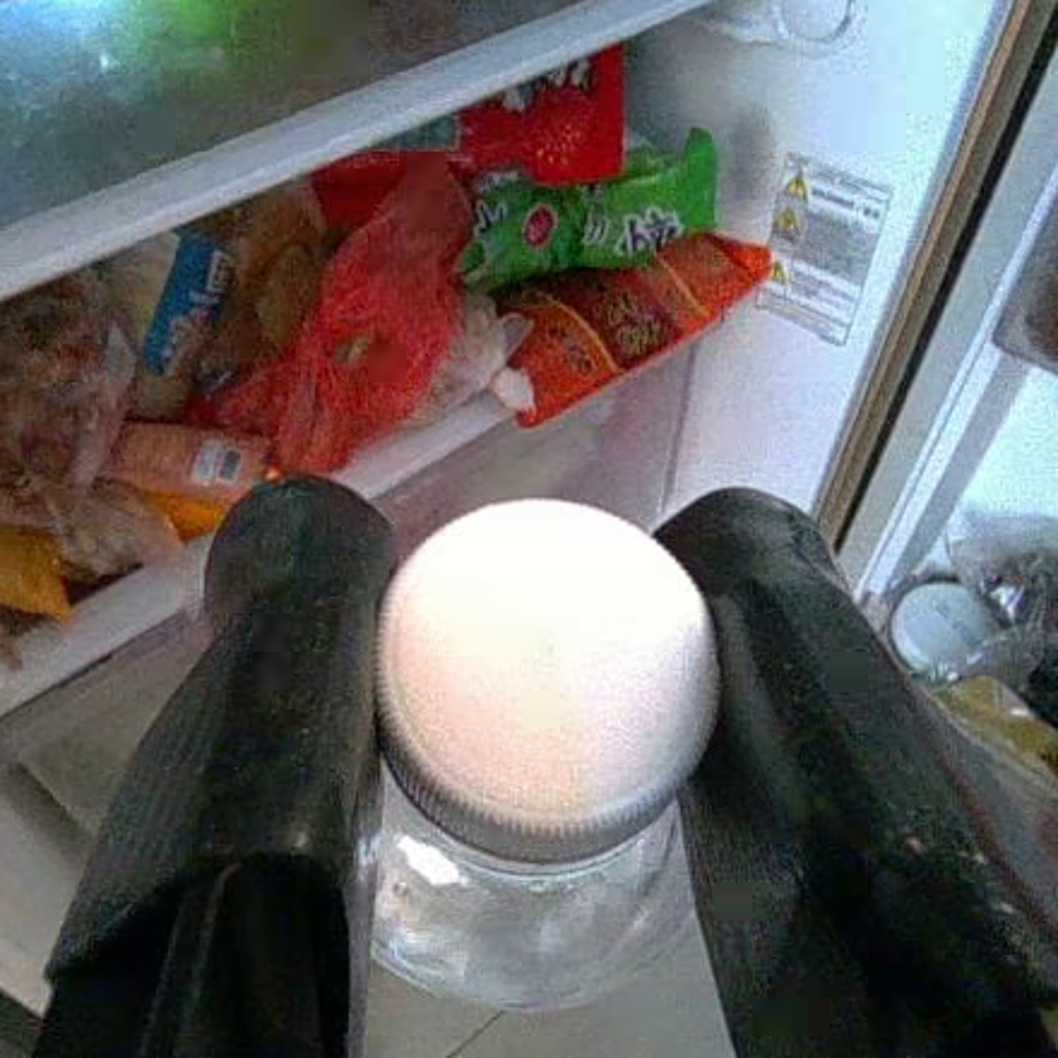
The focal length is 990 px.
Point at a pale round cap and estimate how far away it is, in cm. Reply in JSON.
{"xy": [549, 664], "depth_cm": 7.5}
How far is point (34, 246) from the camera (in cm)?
38.3
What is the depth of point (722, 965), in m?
0.079
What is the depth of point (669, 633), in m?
0.077
